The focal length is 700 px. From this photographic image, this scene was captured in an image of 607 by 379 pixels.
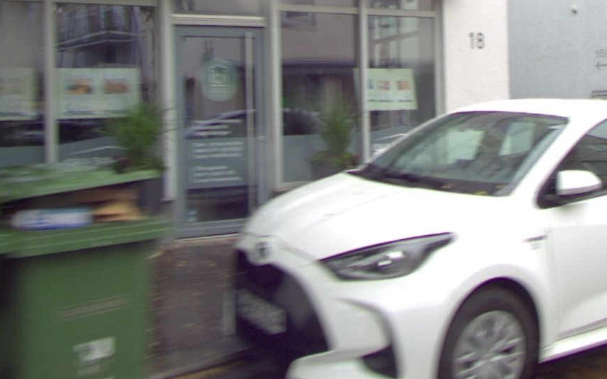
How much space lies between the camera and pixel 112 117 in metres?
6.54

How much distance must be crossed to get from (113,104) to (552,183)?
4.31 metres

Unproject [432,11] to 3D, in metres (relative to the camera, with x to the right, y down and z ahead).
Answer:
(1.57, -2.08, 8.29)

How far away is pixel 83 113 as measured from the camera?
23.2ft

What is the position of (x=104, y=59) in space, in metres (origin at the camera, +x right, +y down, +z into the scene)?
(-1.97, -1.24, 6.96)

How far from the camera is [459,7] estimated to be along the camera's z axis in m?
8.32

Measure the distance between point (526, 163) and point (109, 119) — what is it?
15.0ft

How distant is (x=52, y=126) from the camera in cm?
678

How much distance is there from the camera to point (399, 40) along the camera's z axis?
10.8 m

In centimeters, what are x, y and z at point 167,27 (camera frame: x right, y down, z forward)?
(-138, -159, 710)

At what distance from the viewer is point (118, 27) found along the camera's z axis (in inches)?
275

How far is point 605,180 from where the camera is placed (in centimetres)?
444

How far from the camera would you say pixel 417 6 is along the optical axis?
322 inches

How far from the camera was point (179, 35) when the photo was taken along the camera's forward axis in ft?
23.7
